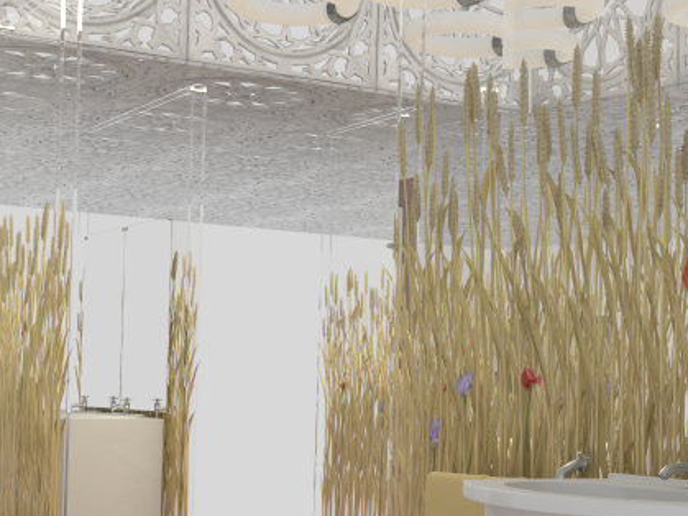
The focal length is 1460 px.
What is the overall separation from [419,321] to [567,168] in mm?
627

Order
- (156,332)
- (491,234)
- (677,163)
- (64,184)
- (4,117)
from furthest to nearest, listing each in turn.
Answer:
(156,332)
(4,117)
(64,184)
(491,234)
(677,163)

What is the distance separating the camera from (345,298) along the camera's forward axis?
29.3ft

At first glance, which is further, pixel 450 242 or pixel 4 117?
pixel 4 117

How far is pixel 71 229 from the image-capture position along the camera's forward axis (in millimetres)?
5938

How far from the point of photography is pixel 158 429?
26.2 ft

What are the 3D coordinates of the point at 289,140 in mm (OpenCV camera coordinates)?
(-391, -847, 10733)

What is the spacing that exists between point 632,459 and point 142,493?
552 centimetres

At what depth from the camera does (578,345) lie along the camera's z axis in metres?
2.91

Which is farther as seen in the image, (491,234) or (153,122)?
(153,122)

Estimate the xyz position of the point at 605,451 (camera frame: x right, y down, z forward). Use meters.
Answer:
(0.51, 0.38, 2.81)

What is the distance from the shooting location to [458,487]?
3034 millimetres

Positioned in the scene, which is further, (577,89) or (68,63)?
(68,63)

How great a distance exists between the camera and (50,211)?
596cm

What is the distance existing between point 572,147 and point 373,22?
6127 millimetres

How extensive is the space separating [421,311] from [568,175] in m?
0.61

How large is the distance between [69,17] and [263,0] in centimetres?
218

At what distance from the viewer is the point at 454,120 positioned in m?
3.37

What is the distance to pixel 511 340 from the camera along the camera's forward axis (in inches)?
122

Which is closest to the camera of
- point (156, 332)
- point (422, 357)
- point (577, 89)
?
point (577, 89)

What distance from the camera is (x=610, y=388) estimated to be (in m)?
2.81

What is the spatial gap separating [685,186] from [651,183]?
0.32 feet

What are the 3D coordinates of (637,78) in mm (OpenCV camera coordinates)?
(565, -343, 2814)
